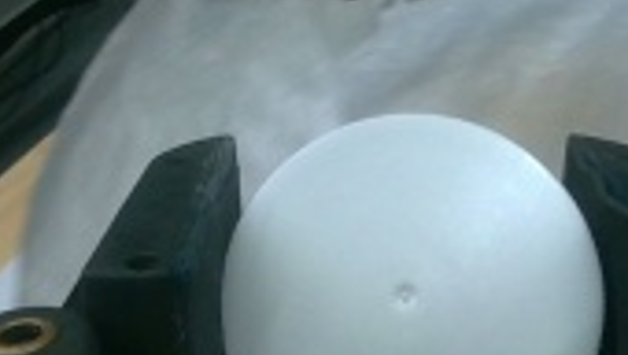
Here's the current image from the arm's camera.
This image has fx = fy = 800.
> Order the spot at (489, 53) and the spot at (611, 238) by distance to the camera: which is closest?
the spot at (611, 238)
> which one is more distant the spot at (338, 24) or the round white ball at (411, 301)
the spot at (338, 24)
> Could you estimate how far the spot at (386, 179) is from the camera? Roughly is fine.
79 mm
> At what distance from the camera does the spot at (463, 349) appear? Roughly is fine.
74 mm
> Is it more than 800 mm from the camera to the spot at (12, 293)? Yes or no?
no
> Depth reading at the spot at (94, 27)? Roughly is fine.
2059 mm
